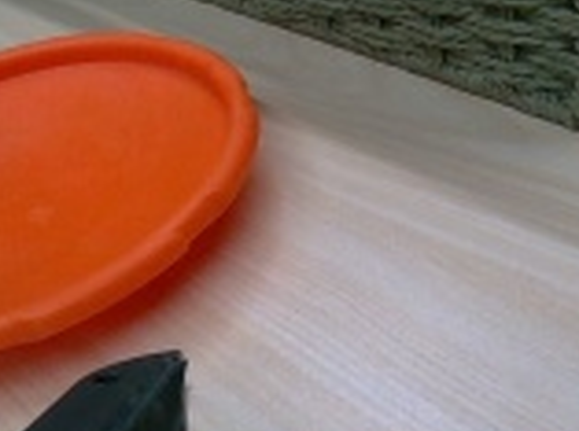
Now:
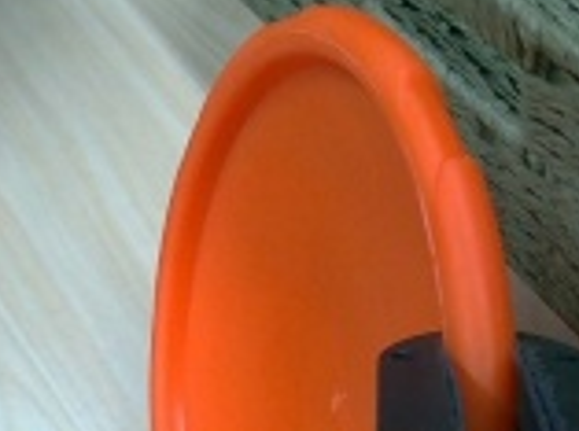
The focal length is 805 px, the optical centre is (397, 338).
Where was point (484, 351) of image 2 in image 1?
moved
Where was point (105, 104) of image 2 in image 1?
out of view
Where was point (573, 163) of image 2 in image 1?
out of view
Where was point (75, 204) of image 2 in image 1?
out of view
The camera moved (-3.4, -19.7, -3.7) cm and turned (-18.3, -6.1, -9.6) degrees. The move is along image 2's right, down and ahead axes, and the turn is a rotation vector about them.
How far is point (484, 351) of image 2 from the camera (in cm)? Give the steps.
In image 1: it moved, so can't triangulate
Depth by eye: about 9.2 cm
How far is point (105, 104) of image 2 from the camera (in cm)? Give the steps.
In image 1: out of view, so can't triangulate
Depth by eye: about 36.7 cm
